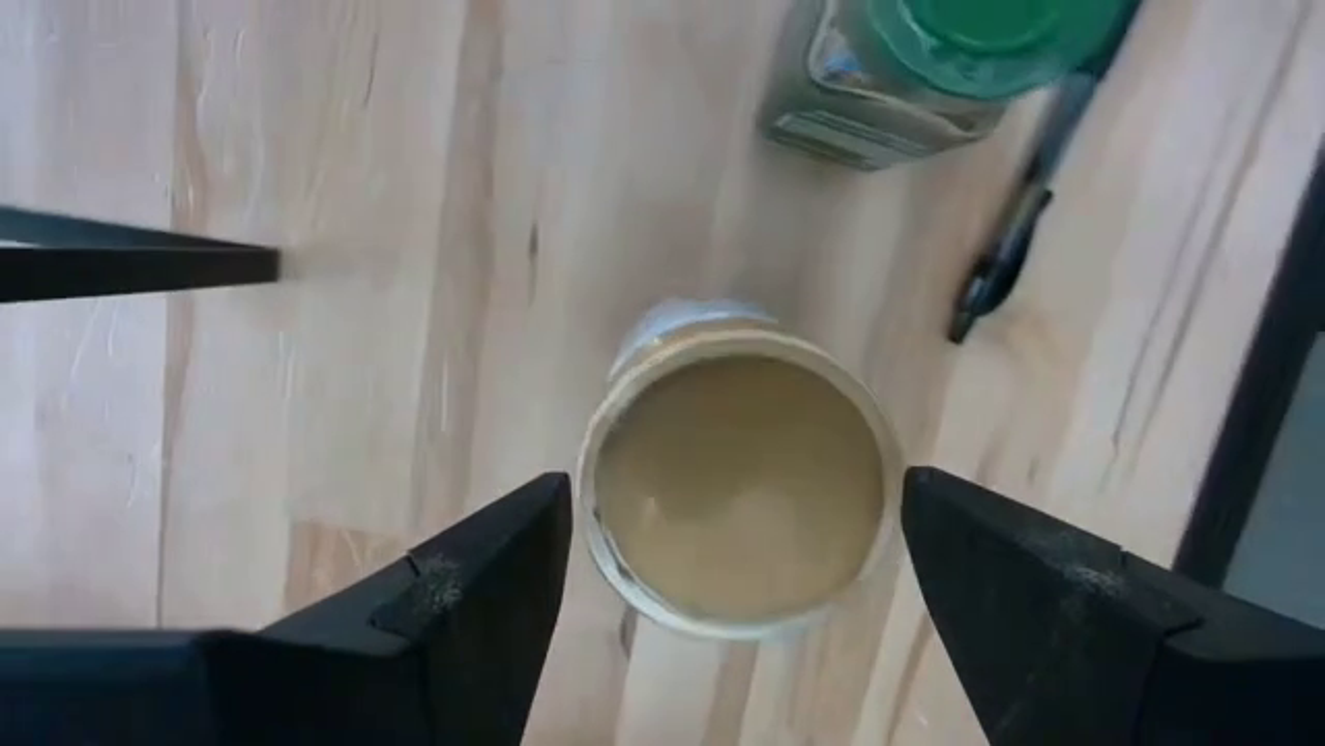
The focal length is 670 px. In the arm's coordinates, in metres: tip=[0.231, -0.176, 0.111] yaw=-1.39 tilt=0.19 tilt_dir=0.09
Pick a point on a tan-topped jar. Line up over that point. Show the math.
Tan-topped jar: at (738, 490)
Going straight down, the gripper lands at: (720, 468)
Gap right in the picture ≈ 0.004 m
Gap up in the picture ≈ -0.005 m
Picture right, in the arm's axes = (cos(yaw), sin(yaw)) = (cos(-1.39), sin(-1.39)) = (0.180, -0.984)
Picture up, in the arm's axes = (-sin(yaw), cos(yaw)) = (0.984, 0.180)
Move = gap right × picture right + gap up × picture up = 0.004 × (0.180, -0.984) + (-0.005) × (0.984, 0.180) = (-0.004, -0.005) m
New position = tip + move = (0.231, -0.176) + (-0.004, -0.005) = (0.227, -0.181) m
Length of the move = √((-0.004)² + (-0.005)²) = 0.006 m
Already lined up (within 0.02 m)? 0.006 < 0.02, so yes
